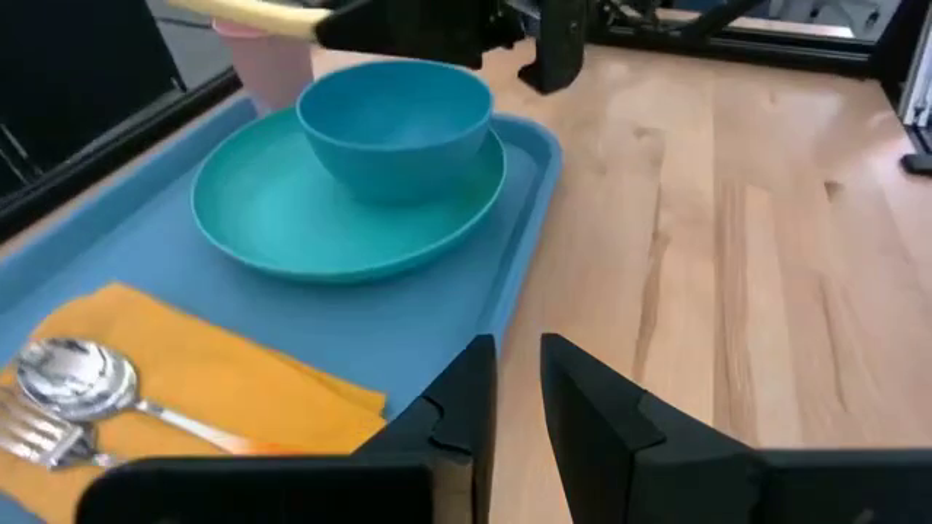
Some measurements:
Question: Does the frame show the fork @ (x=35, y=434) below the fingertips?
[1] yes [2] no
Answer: 1

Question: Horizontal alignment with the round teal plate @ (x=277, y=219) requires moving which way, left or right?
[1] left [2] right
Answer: 1

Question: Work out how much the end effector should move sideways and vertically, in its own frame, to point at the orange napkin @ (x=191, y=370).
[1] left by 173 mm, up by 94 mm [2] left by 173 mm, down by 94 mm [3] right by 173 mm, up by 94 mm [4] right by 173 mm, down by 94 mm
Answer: 2

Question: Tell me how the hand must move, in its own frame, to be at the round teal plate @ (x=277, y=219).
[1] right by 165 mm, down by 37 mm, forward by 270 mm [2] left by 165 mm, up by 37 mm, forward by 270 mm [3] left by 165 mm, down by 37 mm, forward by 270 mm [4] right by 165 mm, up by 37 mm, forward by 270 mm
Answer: 3

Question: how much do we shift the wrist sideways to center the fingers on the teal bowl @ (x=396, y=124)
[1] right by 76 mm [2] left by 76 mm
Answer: 2

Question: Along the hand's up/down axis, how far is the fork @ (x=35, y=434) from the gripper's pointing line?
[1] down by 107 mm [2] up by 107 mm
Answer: 1

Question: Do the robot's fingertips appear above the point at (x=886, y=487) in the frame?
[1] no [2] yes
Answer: 2

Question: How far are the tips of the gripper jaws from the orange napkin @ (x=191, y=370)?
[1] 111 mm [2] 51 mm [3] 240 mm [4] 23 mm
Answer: 3

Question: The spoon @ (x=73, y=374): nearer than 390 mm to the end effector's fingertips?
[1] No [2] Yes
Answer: 2

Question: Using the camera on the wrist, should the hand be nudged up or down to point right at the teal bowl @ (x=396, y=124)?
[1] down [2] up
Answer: 2

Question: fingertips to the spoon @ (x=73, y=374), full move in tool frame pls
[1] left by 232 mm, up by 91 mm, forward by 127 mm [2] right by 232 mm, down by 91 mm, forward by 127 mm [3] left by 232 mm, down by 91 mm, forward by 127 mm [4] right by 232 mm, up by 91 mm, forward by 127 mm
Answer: 3

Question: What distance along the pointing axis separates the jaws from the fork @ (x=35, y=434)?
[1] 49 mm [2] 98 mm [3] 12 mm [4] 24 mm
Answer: 2

